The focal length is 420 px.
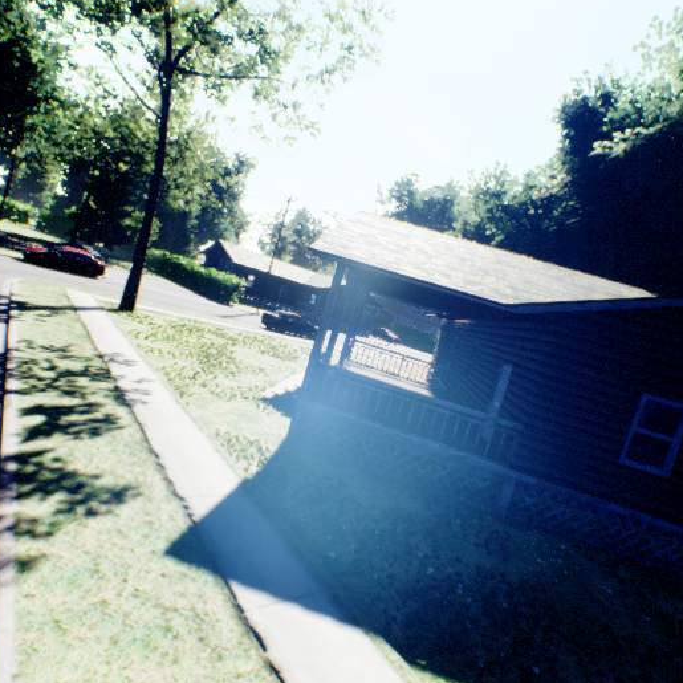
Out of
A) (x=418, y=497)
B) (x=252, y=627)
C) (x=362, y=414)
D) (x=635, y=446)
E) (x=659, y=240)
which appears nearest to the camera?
(x=252, y=627)

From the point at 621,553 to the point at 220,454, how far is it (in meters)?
8.82

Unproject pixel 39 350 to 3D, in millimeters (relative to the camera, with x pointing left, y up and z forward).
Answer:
(7761, -225, 10952)

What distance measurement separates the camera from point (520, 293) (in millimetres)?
9690

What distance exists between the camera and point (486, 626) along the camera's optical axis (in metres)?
5.64

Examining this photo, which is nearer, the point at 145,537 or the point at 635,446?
the point at 145,537

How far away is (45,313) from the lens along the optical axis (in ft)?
49.8

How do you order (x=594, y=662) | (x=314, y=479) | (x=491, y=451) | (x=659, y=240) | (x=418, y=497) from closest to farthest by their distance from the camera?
(x=594, y=662) < (x=314, y=479) < (x=418, y=497) < (x=491, y=451) < (x=659, y=240)

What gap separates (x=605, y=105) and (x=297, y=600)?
3223 centimetres

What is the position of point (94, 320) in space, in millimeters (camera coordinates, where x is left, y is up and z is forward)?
(9594, 846, 16545)

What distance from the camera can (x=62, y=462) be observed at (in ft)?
20.7

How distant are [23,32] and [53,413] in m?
20.4

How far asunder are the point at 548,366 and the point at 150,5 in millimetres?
21834

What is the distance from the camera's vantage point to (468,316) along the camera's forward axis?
17.2 m

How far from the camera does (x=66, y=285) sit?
2298 centimetres

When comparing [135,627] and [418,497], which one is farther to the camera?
[418,497]

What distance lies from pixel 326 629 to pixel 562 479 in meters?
6.82

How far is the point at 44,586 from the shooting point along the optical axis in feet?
13.6

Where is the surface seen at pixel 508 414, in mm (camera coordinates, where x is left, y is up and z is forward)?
(-4147, -1796, 10570)

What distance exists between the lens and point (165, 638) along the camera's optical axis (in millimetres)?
4007

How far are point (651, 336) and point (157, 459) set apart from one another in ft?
33.0

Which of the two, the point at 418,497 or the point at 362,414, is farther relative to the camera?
the point at 362,414

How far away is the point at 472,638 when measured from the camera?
541cm
